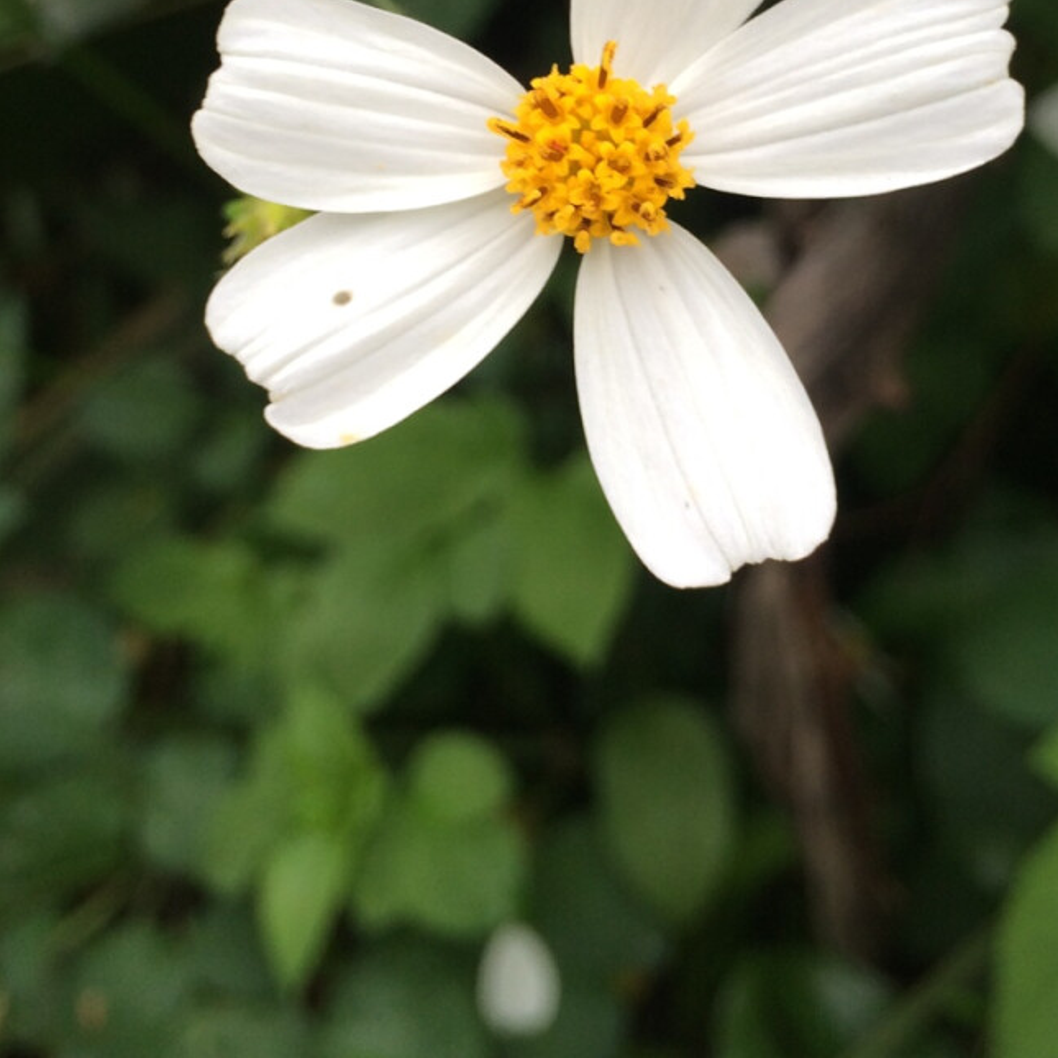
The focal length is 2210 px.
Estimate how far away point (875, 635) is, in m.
0.168
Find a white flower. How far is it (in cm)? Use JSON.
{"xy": [607, 168], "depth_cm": 10.3}
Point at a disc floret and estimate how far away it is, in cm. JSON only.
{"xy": [594, 155], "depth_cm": 10.3}
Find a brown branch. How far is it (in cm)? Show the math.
Location: (791, 602)
Edges: (817, 937), (863, 202)
Size in pixels = √((863 − 817)² + (937 − 202)²) = 736 px
Actual size ≈ 5.0 cm
Distance = focal length × actual size ÷ size in pixels = 2210 × 5.0 ÷ 736 = 15.0 cm
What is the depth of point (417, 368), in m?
0.100
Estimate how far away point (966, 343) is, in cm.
16.8
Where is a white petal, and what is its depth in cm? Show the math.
Location: (694, 414)
Edges: (629, 250), (753, 561)
Size in pixels = √((753 − 629)² + (561 − 250)²) = 335 px
Actual size ≈ 1.5 cm
Distance = focal length × actual size ÷ size in pixels = 2210 × 1.5 ÷ 335 = 9.9 cm
